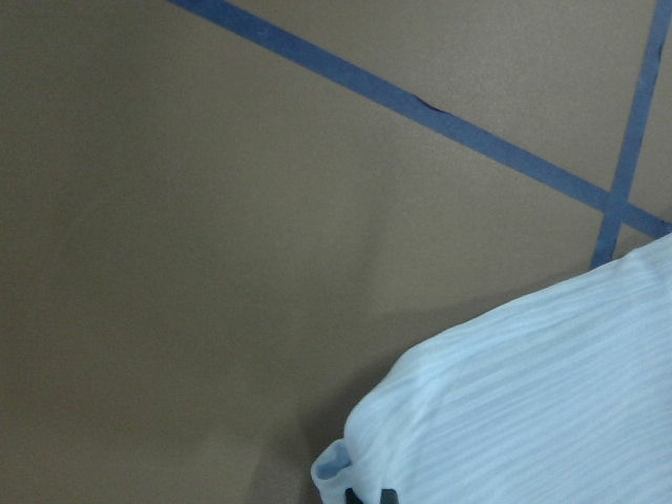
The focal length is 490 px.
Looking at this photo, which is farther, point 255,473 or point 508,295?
point 508,295

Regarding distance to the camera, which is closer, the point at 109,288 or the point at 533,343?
the point at 109,288

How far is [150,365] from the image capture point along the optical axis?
16.1 cm

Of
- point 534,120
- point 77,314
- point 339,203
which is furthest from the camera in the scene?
point 534,120

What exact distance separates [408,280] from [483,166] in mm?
56

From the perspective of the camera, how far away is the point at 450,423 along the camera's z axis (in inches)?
7.07

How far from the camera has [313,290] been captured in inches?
6.97

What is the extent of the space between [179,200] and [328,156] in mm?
55

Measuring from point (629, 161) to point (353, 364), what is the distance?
15.2 cm

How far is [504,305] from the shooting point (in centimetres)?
19.1

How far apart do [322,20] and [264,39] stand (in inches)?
0.95

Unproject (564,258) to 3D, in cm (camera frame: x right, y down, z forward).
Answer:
(9.4, 0.2, 20.1)

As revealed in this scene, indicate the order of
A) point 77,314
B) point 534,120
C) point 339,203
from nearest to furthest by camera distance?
1. point 77,314
2. point 339,203
3. point 534,120

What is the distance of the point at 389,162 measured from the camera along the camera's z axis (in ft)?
0.611

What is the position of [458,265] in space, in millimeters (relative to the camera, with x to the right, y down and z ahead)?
(48, 4, 191)

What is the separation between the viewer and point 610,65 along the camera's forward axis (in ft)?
0.713

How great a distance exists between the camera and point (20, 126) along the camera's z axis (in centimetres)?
15.7

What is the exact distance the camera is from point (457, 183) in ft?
0.631

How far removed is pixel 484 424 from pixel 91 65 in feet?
0.617

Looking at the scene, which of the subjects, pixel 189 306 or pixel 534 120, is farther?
pixel 534 120

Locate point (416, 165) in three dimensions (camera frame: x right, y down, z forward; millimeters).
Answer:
(31, -35, 189)

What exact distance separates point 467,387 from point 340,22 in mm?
146

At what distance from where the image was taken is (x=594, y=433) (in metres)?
0.196
